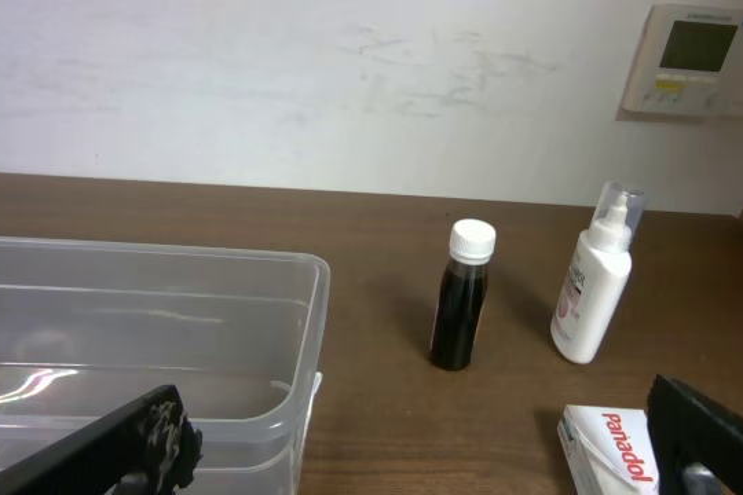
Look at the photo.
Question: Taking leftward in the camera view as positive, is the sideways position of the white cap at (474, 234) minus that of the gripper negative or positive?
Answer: negative

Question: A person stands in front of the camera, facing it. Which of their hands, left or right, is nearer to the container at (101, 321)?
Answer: right

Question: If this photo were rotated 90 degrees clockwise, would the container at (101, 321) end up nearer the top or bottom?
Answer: top

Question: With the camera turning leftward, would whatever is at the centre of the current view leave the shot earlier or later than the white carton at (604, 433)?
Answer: later

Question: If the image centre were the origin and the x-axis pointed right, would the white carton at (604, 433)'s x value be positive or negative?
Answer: positive

